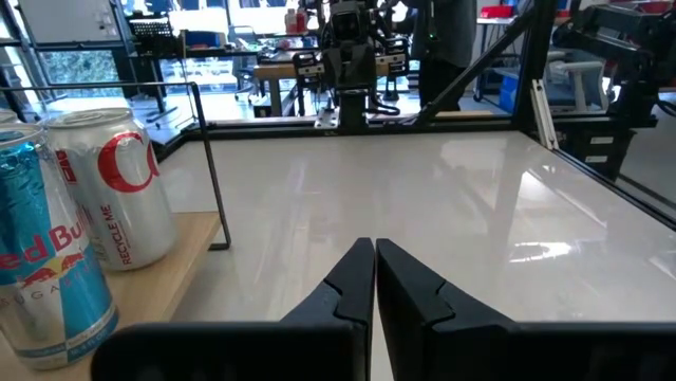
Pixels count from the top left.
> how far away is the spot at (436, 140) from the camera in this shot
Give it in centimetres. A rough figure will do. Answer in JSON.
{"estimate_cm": 72}
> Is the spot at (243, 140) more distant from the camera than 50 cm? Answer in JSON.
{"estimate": true}
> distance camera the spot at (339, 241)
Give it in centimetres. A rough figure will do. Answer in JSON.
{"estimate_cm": 40}
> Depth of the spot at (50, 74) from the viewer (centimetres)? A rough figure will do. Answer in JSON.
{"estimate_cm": 383}
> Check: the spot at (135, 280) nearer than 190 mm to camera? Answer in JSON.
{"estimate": false}
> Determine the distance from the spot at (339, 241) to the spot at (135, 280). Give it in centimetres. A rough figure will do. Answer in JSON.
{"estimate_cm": 21}
